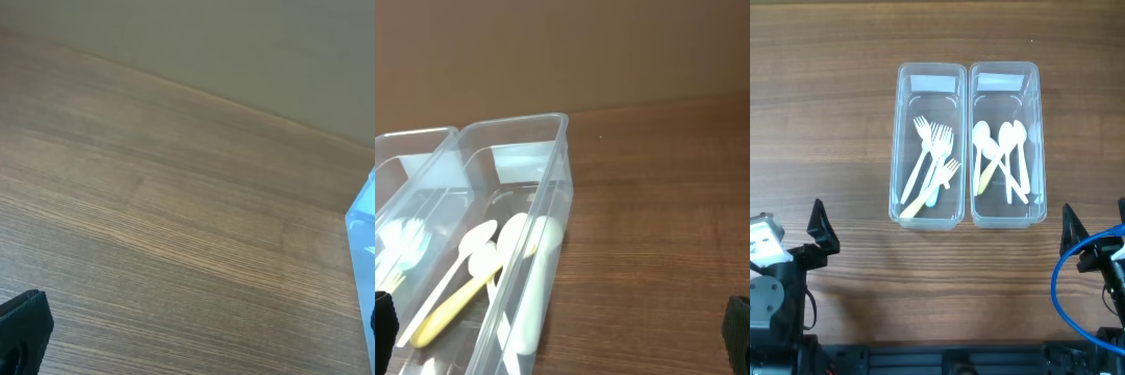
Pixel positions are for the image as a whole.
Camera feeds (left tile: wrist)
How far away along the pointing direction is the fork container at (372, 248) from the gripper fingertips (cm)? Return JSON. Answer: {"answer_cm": 20.7}
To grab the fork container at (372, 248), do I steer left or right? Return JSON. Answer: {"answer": "right"}
